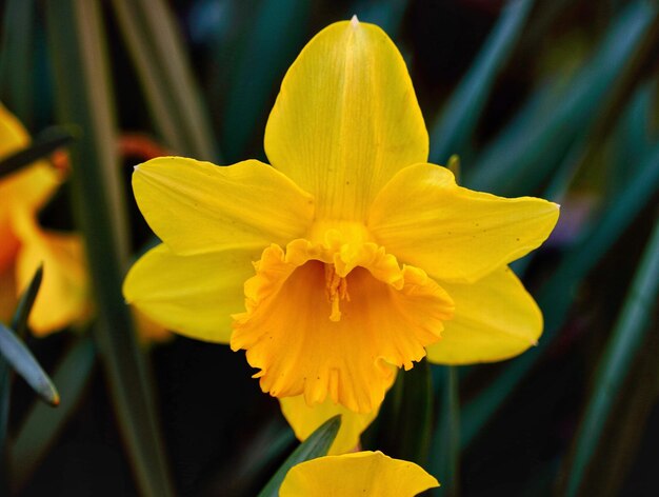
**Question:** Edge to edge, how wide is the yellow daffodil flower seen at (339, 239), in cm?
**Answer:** A gripper closing on the yellow daffodil flower seen at (339, 239) needs an opening of about 7.7 centimeters.

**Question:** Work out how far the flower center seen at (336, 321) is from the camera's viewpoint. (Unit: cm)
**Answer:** The camera sees the flower center seen at (336, 321) at a depth of 25.6 centimeters.

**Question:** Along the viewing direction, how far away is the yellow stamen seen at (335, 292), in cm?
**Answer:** Measured from the camera, the yellow stamen seen at (335, 292) is 25.4 centimeters away.

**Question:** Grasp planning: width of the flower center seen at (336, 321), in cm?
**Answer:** The flower center seen at (336, 321) is roughly 4.2 centimeters across.

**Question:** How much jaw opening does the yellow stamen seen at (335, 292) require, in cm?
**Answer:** To fit around the yellow stamen seen at (335, 292), the fingers should spread 0.4 centimeters.

